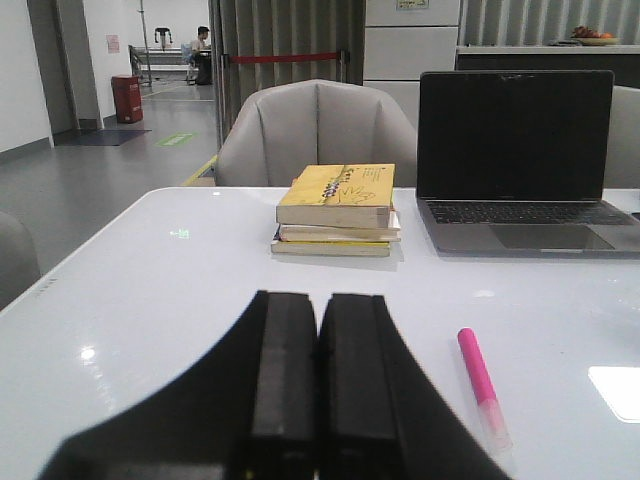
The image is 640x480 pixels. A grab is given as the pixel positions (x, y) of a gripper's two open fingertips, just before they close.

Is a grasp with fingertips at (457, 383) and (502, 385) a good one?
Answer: Yes

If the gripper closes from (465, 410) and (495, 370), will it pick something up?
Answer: No

